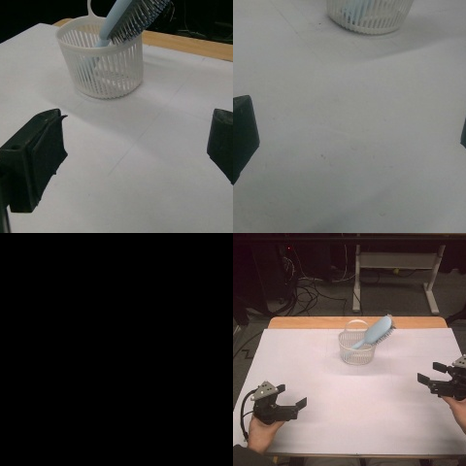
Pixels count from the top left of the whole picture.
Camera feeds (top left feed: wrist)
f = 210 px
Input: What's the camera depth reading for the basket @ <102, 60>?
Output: I'd say 27.9cm.
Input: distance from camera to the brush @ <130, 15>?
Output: Close to 23.6cm.
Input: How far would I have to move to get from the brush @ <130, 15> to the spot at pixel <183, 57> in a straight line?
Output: Around 19.3cm.
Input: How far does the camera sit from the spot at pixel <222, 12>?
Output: Roughly 152.1cm from the viewpoint.
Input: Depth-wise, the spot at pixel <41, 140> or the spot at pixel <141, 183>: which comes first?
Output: The nearer one is the spot at pixel <41, 140>.
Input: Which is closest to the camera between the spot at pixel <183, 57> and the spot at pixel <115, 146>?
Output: Closer: the spot at pixel <115, 146>
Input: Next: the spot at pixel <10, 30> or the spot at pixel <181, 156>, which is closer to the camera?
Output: The spot at pixel <181, 156> is closer to the camera.
